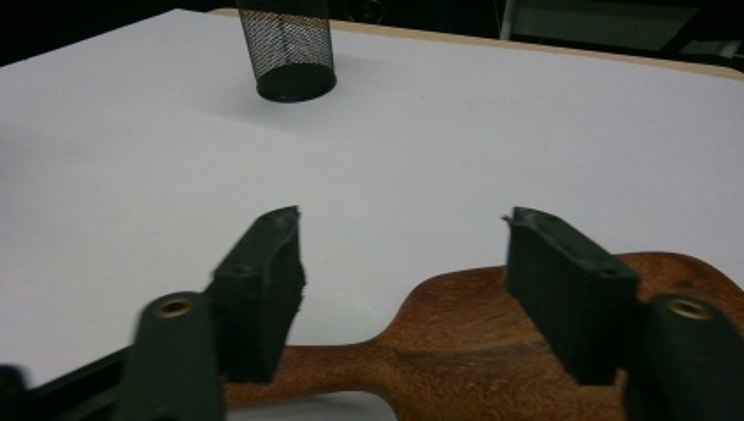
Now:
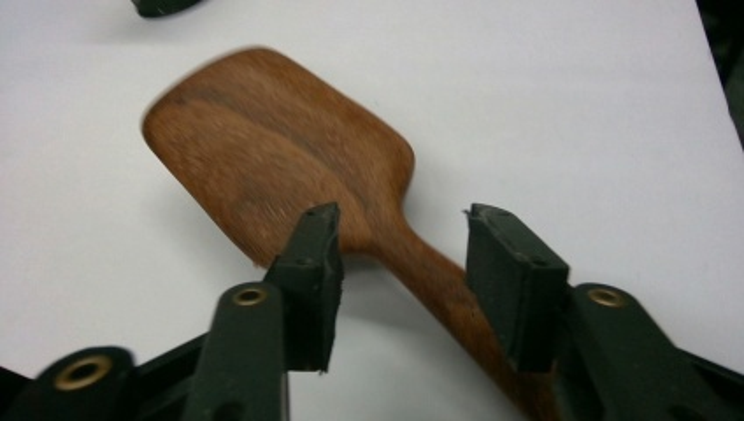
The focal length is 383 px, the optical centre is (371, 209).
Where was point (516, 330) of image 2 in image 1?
on the gripper
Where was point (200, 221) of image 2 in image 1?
hidden
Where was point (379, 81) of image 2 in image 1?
hidden
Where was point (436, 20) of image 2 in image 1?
[573, 174]
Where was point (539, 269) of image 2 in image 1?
on the gripper
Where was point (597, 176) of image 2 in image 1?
out of view
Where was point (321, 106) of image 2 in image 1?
hidden
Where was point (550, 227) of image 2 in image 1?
out of view
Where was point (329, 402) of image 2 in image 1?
out of view
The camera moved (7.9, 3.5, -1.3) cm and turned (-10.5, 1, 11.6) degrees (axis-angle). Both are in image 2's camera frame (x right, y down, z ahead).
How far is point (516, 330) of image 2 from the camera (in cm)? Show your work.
Same point in image 1: it moves with the camera, so can't triangulate
Depth ≈ 7.5 cm
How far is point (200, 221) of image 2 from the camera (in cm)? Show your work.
Same point in image 1: hidden, so can't triangulate
Depth ≈ 19.9 cm
